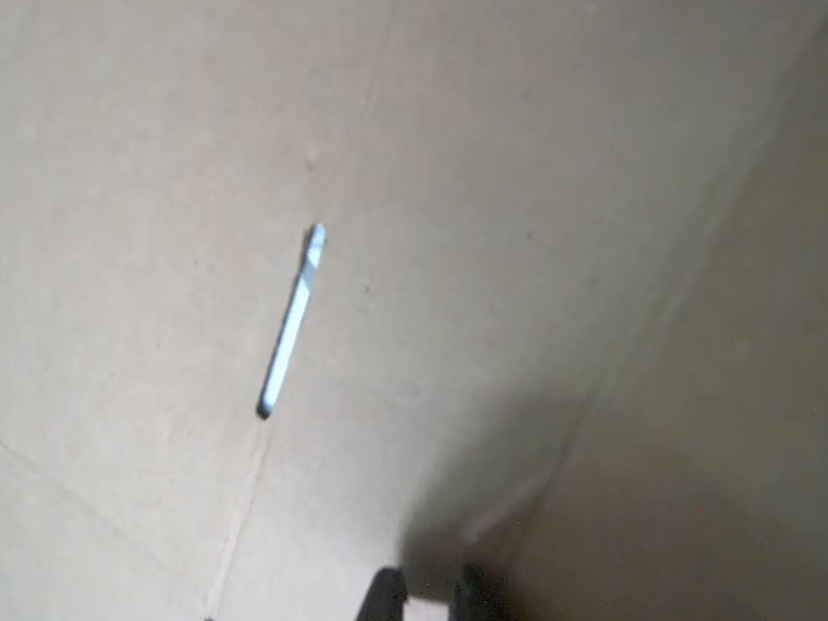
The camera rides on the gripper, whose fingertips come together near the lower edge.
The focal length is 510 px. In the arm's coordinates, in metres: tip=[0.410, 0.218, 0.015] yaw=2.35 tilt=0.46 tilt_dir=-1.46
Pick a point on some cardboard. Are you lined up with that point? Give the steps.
Cardboard: pixel (750, 257)
Spot straight below the gripper: (425, 588)
Gap right in the picture: about 0.047 m
Gap up in the picture: about 0.060 m
Picture right, in the arm's axes = (cos(yaw), sin(yaw)) = (cos(2.35), sin(2.35)) = (-0.703, 0.711)
Picture up, in the arm's axes = (-sin(yaw), cos(yaw)) = (-0.711, -0.703)
Move = gap right * picture right + gap up * picture up = 0.047 * (-0.703, 0.711) + 0.060 * (-0.711, -0.703) = (-0.076, -0.009) m
Goal = tip + move = (0.410, 0.218) + (-0.076, -0.009) = (0.334, 0.209) m
Length of the move = sqrt((-0.076)^2 + (-0.009)^2) = 0.077 m
Lined up (within 0.02 m)? 0.077 >= 0.02, so no
